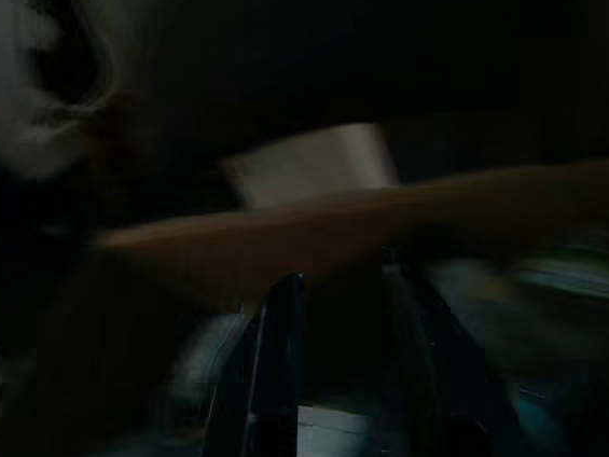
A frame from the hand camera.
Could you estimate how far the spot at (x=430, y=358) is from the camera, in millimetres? I'd say 75 mm.
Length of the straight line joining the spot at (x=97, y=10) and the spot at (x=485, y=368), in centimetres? Roughly 93.7 cm in a straight line.
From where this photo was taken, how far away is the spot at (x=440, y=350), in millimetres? 76 mm, roughly.
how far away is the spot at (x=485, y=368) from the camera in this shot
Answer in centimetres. 7.4 cm from the camera.
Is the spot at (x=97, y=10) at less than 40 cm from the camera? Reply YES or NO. NO
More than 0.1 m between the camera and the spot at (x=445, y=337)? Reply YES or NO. NO
